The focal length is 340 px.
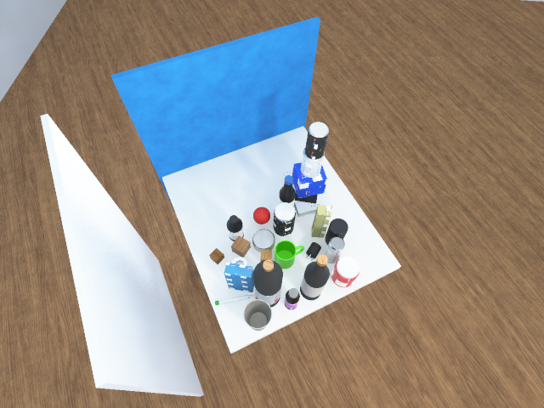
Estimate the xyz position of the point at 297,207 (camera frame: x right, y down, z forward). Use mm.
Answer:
(102, 15, 1357)

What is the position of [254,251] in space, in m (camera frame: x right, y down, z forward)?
(-0.066, 0.178, 1.297)

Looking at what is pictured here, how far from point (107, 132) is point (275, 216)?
6.370 feet

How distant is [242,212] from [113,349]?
0.712m

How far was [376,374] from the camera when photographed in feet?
5.899

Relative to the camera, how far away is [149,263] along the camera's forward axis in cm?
171.3

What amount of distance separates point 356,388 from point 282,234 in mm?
1027

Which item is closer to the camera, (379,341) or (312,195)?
(312,195)

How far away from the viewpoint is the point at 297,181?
130.1 centimetres

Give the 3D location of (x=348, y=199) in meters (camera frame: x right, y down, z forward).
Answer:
(0.314, -0.019, 1.418)

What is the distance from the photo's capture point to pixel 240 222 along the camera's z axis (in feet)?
4.063

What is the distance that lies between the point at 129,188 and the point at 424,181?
204.4cm

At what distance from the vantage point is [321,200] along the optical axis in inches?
54.18

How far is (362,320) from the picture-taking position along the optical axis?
1935mm

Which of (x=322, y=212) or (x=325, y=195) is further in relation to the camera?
(x=325, y=195)

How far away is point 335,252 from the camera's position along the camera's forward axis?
118.0 cm

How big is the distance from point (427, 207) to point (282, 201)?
1.442m

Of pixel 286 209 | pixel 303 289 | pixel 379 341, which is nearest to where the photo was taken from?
pixel 303 289

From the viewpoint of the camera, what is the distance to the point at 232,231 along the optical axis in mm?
1239

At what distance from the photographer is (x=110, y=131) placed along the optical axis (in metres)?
2.597

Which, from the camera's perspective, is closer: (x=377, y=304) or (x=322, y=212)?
(x=322, y=212)

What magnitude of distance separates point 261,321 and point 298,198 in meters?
0.483

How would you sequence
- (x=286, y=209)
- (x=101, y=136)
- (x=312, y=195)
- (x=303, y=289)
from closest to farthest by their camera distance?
(x=303, y=289) → (x=286, y=209) → (x=312, y=195) → (x=101, y=136)
